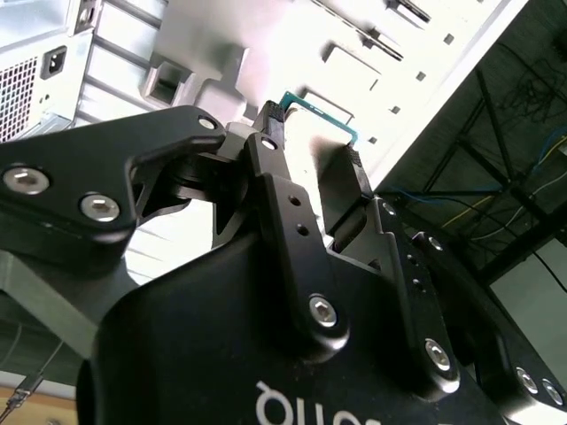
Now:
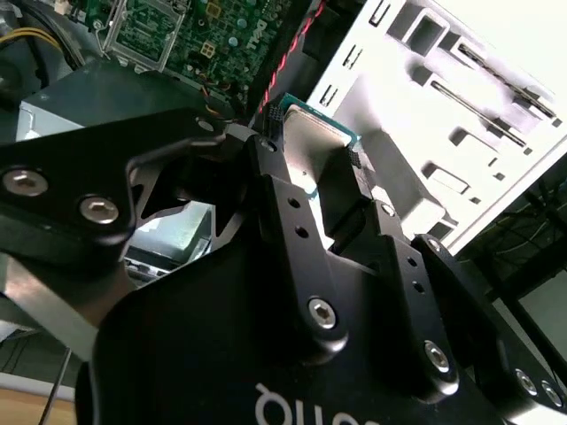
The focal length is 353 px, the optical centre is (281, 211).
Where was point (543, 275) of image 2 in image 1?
[512, 259]
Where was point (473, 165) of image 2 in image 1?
[356, 89]
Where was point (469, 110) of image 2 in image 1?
[337, 15]
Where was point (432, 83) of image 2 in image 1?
out of view
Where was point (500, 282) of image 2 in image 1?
[476, 270]
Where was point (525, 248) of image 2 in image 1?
[502, 234]
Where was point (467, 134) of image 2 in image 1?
[337, 45]
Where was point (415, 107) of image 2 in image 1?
[270, 11]
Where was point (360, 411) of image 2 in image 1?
on the gripper
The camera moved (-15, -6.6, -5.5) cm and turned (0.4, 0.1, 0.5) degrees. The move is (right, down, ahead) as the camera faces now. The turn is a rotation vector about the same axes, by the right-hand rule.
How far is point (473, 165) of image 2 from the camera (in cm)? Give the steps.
Same point in image 1: (356, 89)
Lens distortion: small
Without the rotation = (356, 89) rotated by (-0.4, -0.1, -0.5) degrees = (354, 91)
Parallax in x = 354 - 473 = -119 px
Pixels from centre = 354 - 281 = 73 px
Depth = (focal length * move right - pixels from centre * move ahead) / parallax = (353 * (-15) - 73 * (-5.5)) / (-119) = (-5295 - (-401.5)) / (-119) = -4893.5 / (-119) = 41.1 cm
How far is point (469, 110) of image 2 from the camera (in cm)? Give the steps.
Same point in image 1: (337, 15)
Lens distortion: small
Without the rotation = (337, 15) rotated by (-0.4, -0.1, -0.5) degrees = (334, 18)
Parallax in x = 334 - 469 = -135 px
Pixels from centre = 334 - 281 = 53 px
Depth = (focal length * move right - pixels from centre * move ahead) / parallax = (353 * (-15) - 53 * (-5.5)) / (-135) = (-5295 - (-291.5)) / (-135) = -5003.5 / (-135) = 37.1 cm
